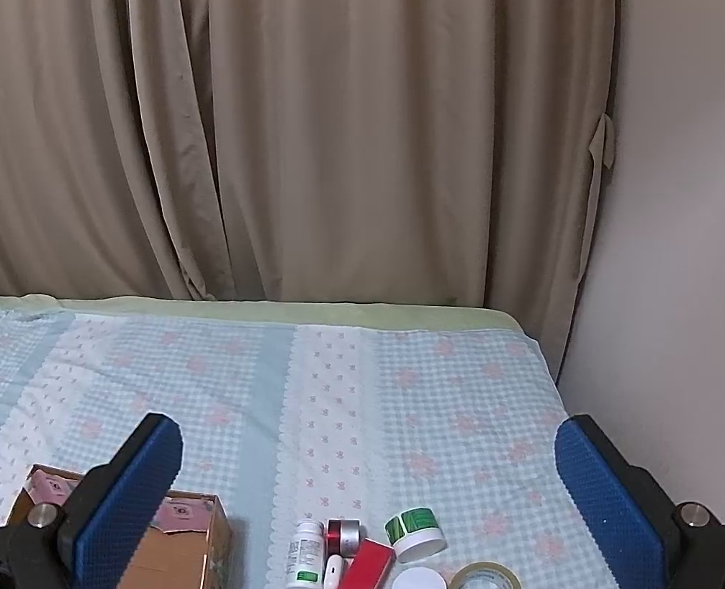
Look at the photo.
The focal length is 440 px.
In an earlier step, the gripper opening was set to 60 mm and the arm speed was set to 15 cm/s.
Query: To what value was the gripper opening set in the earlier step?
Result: The gripper opening was set to 60 mm.
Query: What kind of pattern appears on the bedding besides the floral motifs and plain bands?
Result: A gingham check pattern.
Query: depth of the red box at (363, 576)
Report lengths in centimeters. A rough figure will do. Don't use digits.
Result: forty-eight centimetres
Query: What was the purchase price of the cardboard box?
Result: Cannot be determined from the photo.
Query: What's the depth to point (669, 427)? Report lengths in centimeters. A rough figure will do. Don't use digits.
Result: sixty-four centimetres
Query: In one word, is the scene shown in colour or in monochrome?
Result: Colour.
